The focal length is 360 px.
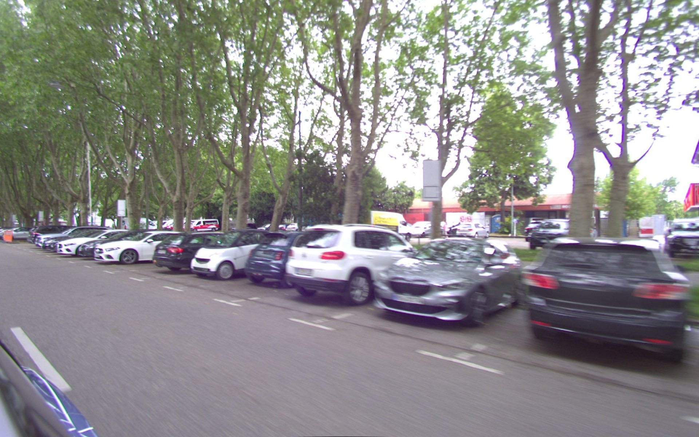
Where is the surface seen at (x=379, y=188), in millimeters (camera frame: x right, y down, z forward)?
(2409, -1877, 24462)

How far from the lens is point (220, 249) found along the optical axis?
11042mm

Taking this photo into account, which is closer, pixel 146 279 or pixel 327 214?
pixel 146 279

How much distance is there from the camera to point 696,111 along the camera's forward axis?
55.9 ft

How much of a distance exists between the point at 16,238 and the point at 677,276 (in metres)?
52.2

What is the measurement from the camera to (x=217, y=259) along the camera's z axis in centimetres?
1079

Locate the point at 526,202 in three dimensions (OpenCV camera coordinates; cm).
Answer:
(2062, -161, 4094)

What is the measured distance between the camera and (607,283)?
411 cm

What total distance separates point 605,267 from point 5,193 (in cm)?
9740

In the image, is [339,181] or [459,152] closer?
[459,152]

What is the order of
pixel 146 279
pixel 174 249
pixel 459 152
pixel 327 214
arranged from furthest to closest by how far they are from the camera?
pixel 327 214
pixel 459 152
pixel 174 249
pixel 146 279

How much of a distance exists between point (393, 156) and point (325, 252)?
78.5ft

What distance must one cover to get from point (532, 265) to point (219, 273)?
8.61 metres

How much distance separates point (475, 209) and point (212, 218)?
55364mm

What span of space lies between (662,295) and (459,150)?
17541mm

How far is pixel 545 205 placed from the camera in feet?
124

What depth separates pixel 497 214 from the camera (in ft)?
141

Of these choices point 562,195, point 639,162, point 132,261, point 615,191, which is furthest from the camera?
point 562,195

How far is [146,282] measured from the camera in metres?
10.3

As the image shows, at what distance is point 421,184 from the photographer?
11.0 meters

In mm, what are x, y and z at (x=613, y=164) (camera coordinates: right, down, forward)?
(22845, -4352, 30801)

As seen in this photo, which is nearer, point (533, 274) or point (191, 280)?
point (533, 274)

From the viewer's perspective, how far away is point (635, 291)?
3.96 metres
